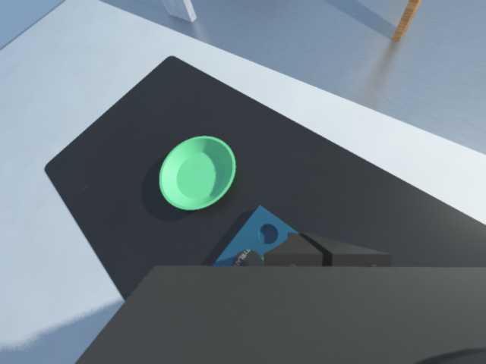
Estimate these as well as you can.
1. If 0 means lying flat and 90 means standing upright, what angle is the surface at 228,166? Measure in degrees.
42°
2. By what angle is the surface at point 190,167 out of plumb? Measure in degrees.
90°
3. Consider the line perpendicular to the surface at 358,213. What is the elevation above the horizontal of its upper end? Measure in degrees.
90°
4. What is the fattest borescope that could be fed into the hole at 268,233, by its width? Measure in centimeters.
2 centimetres
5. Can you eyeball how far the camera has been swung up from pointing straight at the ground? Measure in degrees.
25°
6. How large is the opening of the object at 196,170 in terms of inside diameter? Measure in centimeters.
9 centimetres
